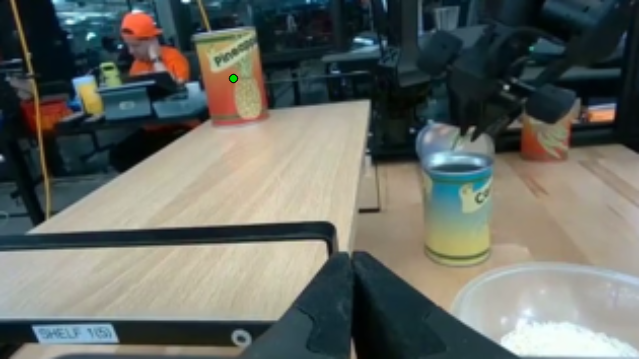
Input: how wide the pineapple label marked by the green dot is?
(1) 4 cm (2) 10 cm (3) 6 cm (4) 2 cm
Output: 3
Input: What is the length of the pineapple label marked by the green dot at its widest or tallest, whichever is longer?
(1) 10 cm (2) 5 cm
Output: 1
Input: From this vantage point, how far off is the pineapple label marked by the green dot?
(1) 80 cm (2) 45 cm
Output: 2
